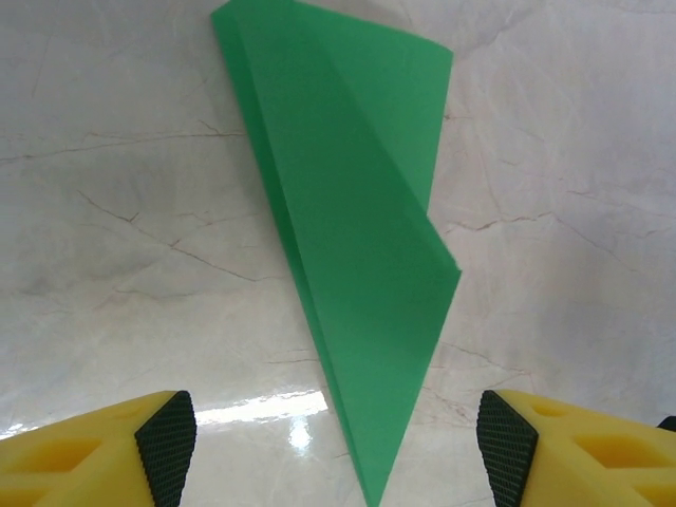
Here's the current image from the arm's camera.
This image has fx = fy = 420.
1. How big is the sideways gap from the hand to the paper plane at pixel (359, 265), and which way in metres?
right: 0.010
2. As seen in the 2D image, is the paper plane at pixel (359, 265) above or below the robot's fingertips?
above
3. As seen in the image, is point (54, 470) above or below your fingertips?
below
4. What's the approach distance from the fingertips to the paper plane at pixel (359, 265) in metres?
0.080
